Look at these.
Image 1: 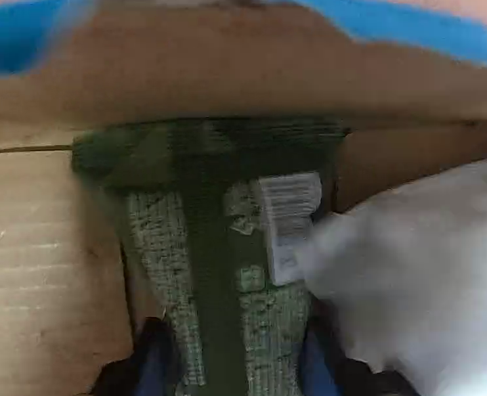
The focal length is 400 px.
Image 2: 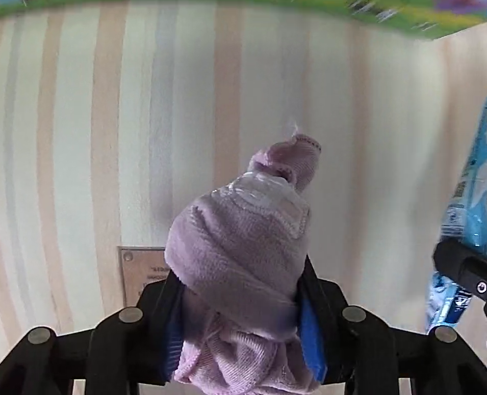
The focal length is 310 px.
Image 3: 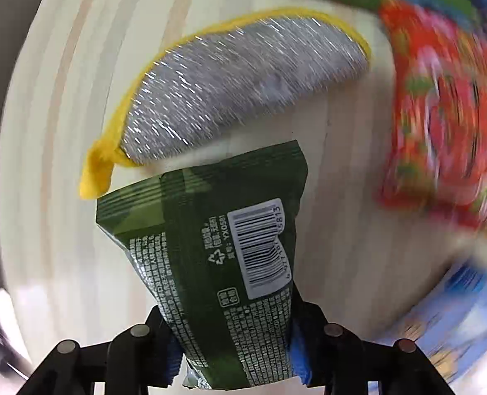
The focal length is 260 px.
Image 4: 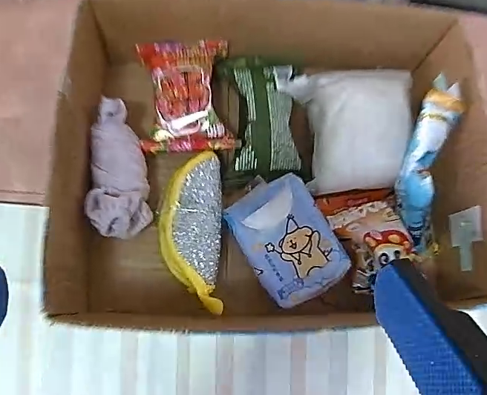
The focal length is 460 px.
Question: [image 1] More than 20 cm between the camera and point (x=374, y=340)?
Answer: no

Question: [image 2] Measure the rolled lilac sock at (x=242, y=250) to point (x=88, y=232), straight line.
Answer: roughly 10.2 cm

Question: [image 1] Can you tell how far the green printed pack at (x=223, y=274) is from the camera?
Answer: roughly 10.7 cm

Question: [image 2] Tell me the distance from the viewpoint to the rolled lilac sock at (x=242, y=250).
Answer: roughly 9.1 cm

